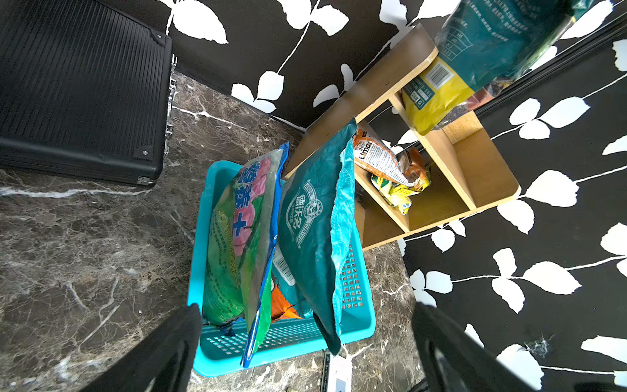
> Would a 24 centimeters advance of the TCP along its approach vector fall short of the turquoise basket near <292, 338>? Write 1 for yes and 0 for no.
0
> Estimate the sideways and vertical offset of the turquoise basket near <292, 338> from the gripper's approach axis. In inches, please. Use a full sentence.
The alignment correction needed for the turquoise basket near <292, 338> in the tool frame is 0.9 inches to the left and 9.8 inches down.
